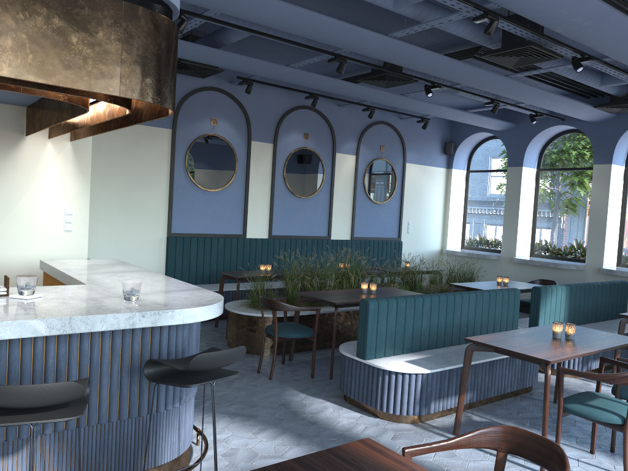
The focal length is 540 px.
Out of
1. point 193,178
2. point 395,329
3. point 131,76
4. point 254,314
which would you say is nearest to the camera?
point 131,76

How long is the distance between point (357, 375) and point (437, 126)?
7.72 meters

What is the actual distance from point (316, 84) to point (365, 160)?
274 centimetres

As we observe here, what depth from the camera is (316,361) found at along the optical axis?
5971mm

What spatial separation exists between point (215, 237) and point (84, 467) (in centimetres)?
553

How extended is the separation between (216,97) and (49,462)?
6260mm

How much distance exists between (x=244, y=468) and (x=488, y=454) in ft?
5.68

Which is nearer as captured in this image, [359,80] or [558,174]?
[359,80]

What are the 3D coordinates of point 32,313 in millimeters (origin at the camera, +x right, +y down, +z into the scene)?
(-1322, 364, 2551)

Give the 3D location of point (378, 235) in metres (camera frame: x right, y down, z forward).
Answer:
(1.23, -0.01, 10.35)

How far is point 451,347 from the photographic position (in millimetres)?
5092

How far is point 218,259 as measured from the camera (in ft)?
27.1

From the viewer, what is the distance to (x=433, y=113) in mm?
9076

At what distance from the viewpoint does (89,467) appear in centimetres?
286

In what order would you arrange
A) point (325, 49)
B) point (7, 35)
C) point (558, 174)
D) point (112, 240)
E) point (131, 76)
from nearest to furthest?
1. point (7, 35)
2. point (131, 76)
3. point (325, 49)
4. point (112, 240)
5. point (558, 174)

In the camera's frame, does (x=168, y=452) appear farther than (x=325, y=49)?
No

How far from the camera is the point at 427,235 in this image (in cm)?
1120

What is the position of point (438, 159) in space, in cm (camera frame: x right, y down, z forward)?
(258, -156, 1124)

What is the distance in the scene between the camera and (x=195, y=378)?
2703 millimetres

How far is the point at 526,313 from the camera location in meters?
9.93

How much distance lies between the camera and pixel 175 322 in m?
2.84

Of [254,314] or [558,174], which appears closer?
[254,314]

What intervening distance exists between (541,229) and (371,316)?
276 inches
